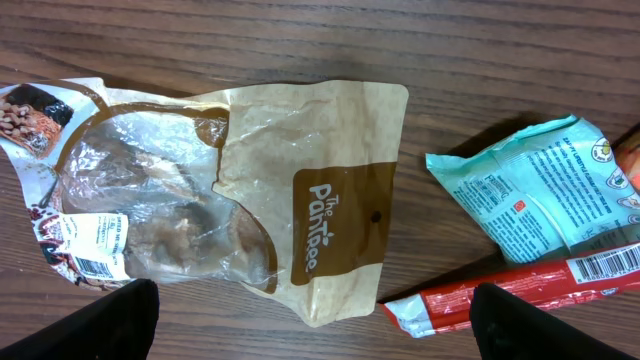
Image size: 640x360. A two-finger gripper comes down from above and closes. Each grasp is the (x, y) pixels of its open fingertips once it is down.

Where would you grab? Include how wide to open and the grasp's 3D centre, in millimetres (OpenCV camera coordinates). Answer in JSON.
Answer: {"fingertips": [[409, 259], [467, 330]], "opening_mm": 71, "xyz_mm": [81, 78, 215]}

